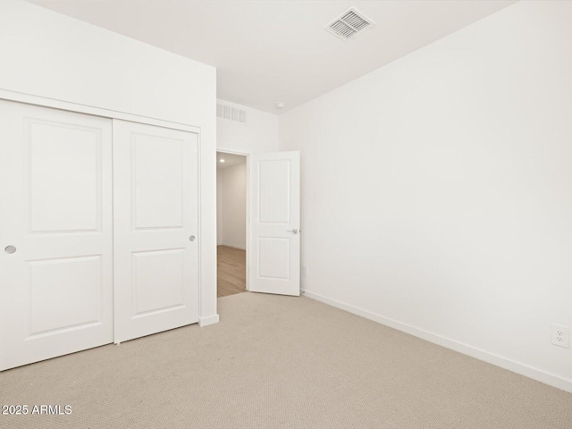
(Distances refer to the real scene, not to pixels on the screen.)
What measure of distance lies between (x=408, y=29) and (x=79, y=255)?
138 inches

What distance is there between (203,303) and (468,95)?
3.26m

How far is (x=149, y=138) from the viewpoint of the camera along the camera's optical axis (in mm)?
2584

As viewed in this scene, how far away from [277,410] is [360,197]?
2345mm

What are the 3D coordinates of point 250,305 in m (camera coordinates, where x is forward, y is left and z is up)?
(3.49, 0.47, -1.21)

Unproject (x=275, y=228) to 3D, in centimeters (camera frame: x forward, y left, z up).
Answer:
(394, 15, -21)

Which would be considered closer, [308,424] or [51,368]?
[308,424]

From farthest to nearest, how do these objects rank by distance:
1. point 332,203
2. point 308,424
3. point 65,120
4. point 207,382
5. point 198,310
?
point 332,203, point 198,310, point 65,120, point 207,382, point 308,424

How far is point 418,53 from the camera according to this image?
8.59ft

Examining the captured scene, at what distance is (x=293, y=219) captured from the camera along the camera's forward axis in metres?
3.87

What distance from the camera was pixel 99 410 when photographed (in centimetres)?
161

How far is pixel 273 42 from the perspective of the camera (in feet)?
8.23

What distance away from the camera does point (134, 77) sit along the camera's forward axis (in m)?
2.46

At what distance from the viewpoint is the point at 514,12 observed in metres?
2.03

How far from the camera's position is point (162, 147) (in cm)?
265

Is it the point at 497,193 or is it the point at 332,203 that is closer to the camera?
the point at 497,193

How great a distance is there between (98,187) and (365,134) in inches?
112

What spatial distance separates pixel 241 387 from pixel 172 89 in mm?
2753

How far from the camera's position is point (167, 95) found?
2.64m

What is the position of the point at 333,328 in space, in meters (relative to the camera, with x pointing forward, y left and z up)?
(2.80, -0.51, -1.22)

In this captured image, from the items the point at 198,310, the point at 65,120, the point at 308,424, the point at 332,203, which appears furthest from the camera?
the point at 332,203

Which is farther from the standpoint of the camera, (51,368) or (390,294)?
(390,294)

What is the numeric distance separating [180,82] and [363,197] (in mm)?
2384
